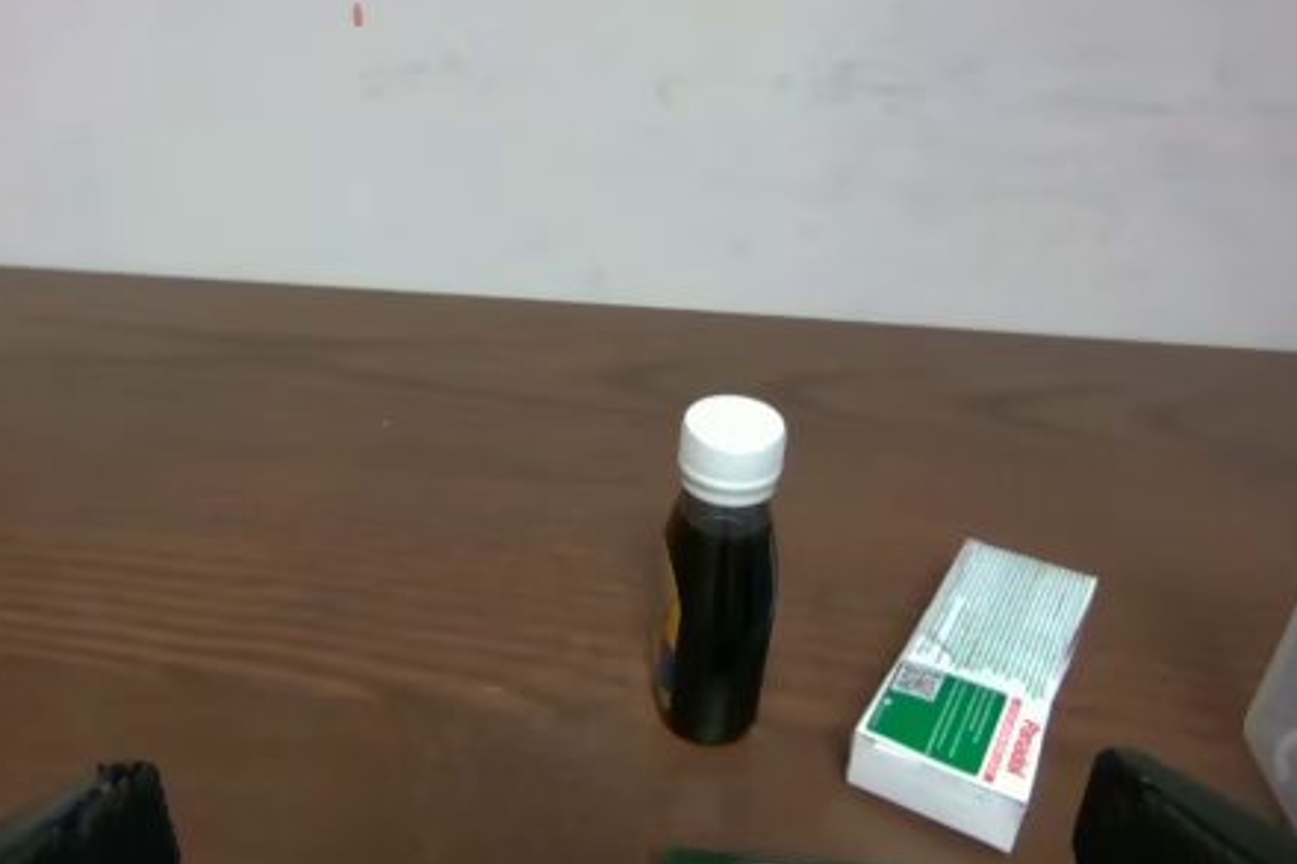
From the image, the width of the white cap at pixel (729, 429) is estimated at 2.8 centimetres.
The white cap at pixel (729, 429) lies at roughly 26.7 centimetres from the camera.
